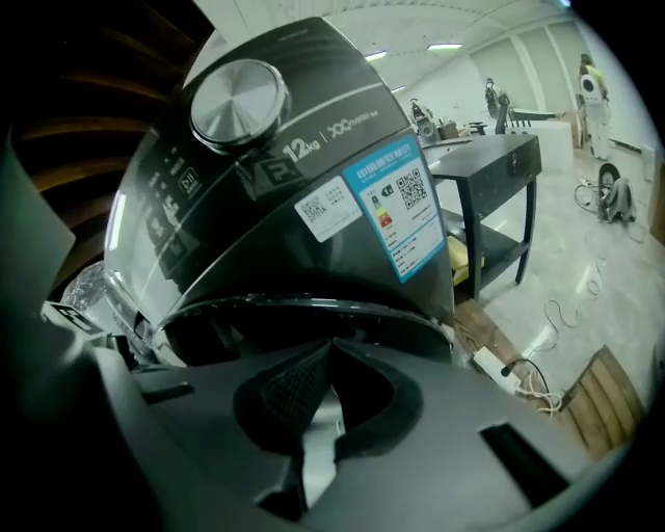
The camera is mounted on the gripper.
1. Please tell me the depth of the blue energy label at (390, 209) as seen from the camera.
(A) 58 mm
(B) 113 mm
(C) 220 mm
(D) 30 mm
B
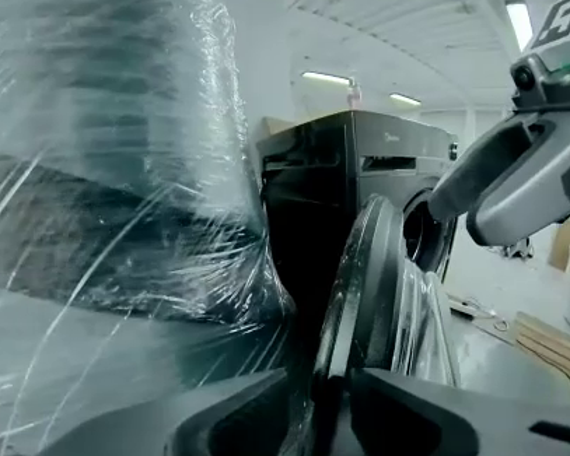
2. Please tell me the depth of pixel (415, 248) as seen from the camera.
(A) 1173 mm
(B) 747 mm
B
